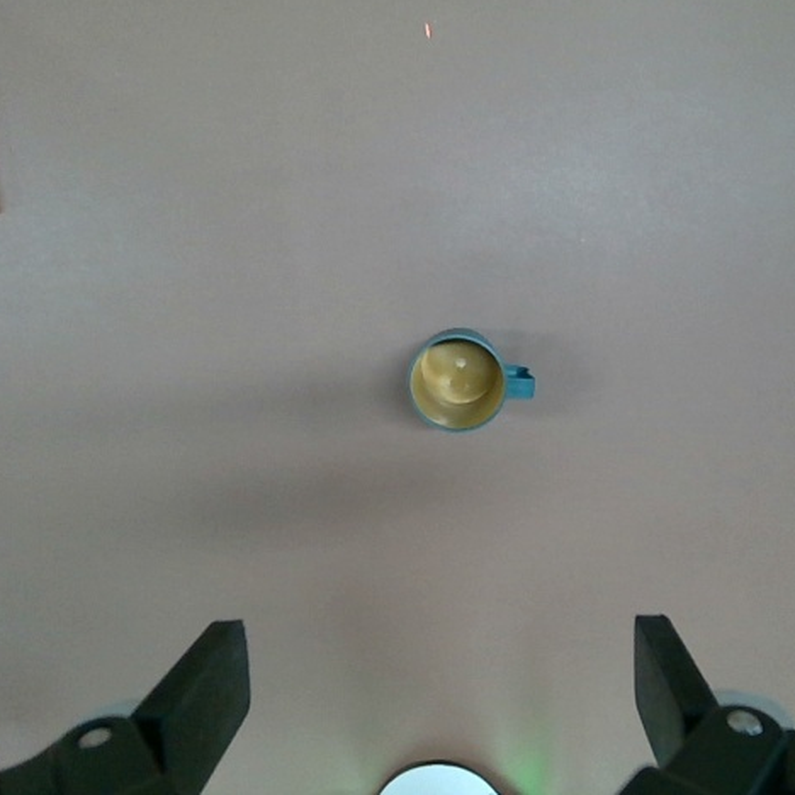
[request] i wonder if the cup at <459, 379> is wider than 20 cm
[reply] no
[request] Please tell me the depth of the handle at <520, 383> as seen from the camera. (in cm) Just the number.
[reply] 60
